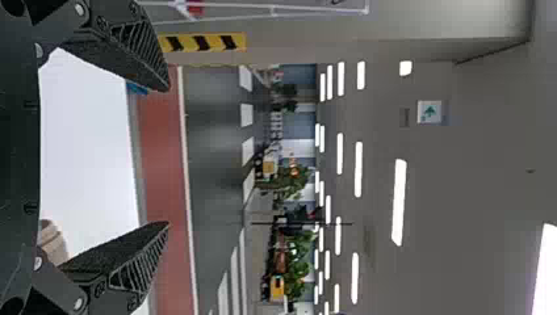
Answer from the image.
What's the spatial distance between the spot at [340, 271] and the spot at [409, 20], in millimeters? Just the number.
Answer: 7829
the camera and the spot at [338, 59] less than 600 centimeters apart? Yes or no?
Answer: yes
